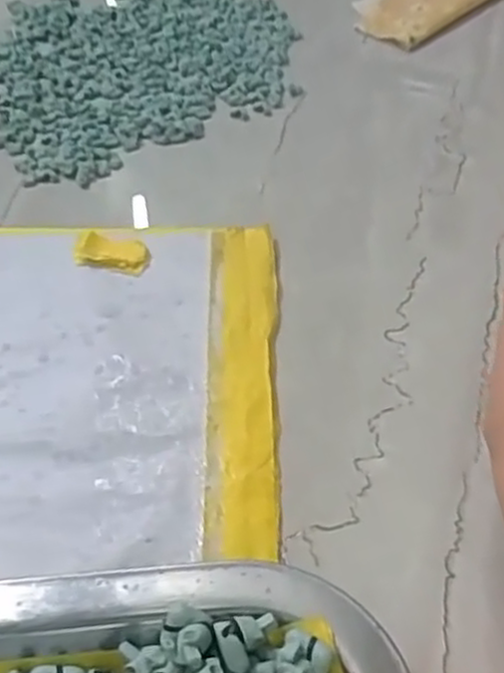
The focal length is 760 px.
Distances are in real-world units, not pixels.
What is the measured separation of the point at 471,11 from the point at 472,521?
0.264 meters

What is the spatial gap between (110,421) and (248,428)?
0.132 ft

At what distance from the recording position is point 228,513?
20.4cm

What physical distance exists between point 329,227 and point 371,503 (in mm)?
111

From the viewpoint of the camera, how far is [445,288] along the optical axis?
0.264 m

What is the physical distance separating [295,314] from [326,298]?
0.013 meters

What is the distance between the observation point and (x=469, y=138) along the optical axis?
31.7cm

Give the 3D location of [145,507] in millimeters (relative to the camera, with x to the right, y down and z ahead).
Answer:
(-29, 48, 204)

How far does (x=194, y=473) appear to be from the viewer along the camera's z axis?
0.211 m

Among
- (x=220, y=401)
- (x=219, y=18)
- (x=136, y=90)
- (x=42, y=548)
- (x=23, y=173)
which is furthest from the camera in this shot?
(x=219, y=18)

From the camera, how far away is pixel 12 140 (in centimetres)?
30.5

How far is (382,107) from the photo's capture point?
0.328m

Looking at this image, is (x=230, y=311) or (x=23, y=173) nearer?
(x=230, y=311)

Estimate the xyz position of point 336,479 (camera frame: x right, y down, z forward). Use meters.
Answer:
(0.024, 0.042, 0.214)

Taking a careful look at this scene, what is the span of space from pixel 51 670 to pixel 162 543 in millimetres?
43

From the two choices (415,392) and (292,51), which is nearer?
(415,392)

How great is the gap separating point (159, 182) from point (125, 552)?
0.151 metres

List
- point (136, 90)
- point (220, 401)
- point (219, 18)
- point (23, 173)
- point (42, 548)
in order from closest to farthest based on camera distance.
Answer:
point (42, 548)
point (220, 401)
point (23, 173)
point (136, 90)
point (219, 18)

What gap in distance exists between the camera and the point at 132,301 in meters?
0.250

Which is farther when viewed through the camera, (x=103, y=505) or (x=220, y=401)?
(x=220, y=401)

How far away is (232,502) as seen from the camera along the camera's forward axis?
206 millimetres

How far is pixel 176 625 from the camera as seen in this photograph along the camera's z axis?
0.546ft

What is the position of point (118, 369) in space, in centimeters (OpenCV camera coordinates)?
(-4.0, 1.2, 23.3)
